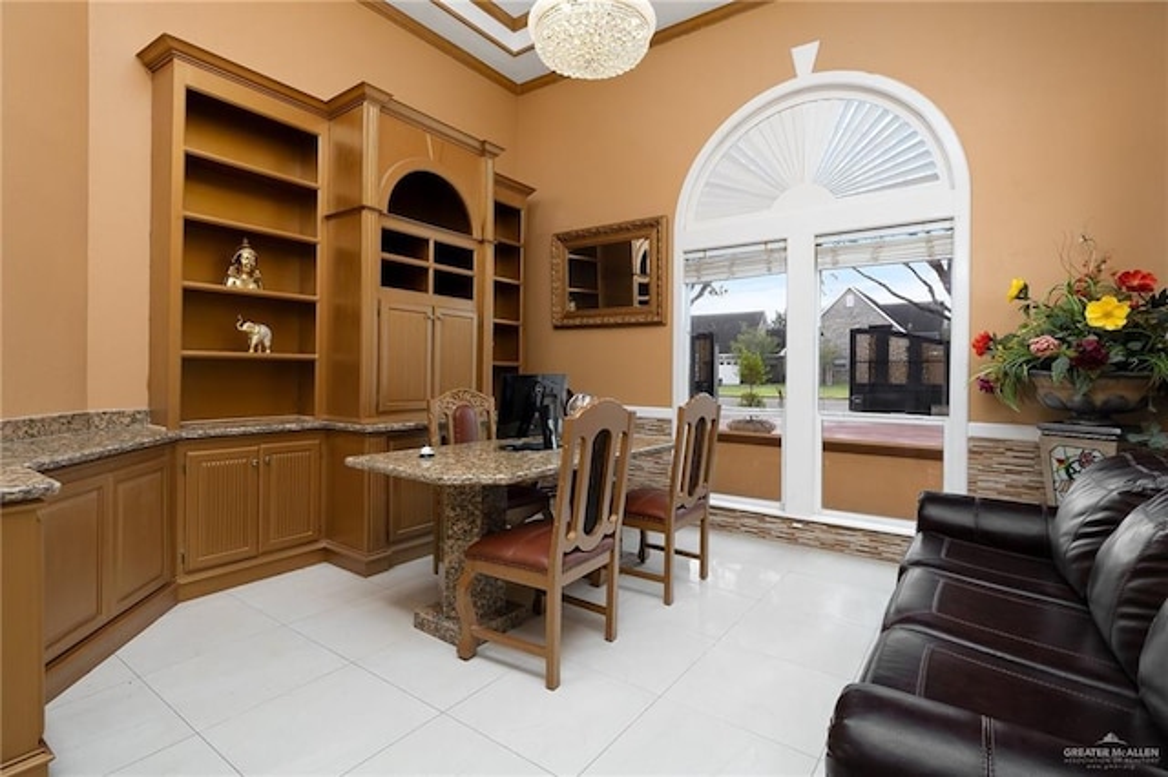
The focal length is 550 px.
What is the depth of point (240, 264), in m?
3.268
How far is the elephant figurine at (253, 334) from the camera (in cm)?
331.8
